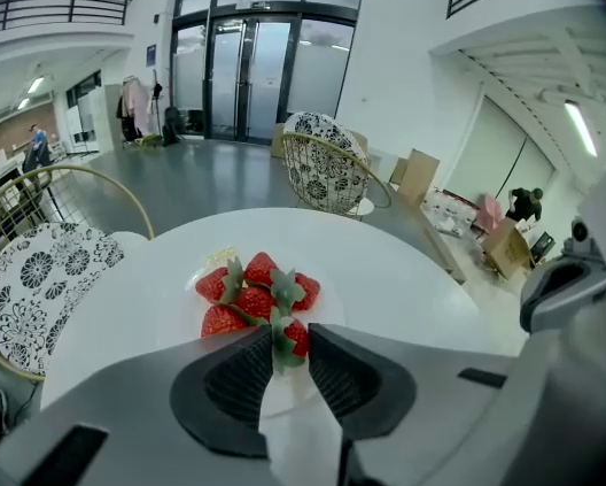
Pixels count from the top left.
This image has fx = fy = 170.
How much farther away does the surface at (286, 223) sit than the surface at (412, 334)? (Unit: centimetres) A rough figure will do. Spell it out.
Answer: Nine centimetres
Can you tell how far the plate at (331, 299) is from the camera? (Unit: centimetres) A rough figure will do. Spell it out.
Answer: Sixteen centimetres
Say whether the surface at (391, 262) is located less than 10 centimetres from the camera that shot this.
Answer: No
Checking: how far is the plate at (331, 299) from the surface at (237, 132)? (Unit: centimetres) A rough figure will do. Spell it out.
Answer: Three hundred eighty-nine centimetres
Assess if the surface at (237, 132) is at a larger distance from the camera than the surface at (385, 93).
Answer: Yes
